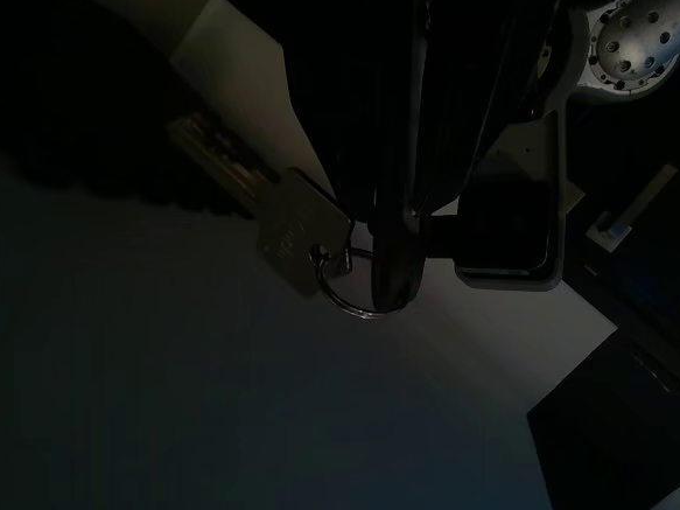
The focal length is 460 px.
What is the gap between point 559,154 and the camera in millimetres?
189

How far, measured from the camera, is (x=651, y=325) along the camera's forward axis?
2.989 feet

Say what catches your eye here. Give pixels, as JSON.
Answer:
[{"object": "silver key", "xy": [298, 237]}]

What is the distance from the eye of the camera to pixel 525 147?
19.4cm

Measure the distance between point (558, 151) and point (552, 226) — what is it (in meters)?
0.031

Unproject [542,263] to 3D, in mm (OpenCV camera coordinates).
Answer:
(84, 3, 190)

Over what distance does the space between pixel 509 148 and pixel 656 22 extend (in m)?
0.181

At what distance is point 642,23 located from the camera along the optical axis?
28.6 cm

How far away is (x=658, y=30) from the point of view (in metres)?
0.284

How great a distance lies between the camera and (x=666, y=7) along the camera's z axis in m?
0.280

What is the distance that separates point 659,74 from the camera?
297 millimetres

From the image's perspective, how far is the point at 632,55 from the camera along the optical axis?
0.291m

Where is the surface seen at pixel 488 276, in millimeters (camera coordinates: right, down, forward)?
(65, 9, 201)
